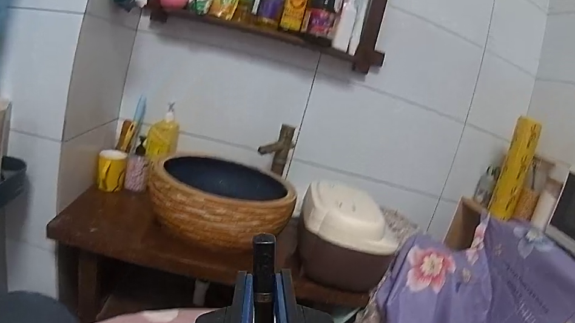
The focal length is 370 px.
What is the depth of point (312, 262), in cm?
83.7
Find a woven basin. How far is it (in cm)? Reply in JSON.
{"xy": [214, 202], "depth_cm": 80.3}
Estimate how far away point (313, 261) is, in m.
0.837
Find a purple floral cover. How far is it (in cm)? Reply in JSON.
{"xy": [511, 303], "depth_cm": 89.5}
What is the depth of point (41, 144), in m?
0.772
